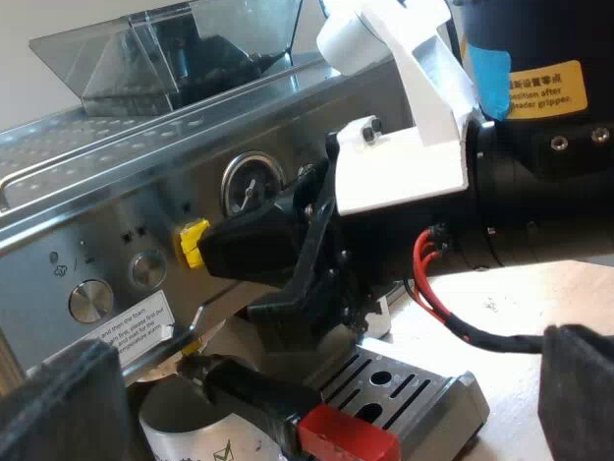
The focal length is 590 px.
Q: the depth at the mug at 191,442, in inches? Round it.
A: 14 inches.
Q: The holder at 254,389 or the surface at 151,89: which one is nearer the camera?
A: The holder at 254,389.
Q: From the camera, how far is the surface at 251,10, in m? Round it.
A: 0.39 meters.
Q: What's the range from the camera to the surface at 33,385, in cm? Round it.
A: 10 centimeters.
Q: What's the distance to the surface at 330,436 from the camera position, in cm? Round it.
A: 26 centimeters.
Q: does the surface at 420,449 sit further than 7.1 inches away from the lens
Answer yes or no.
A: Yes.
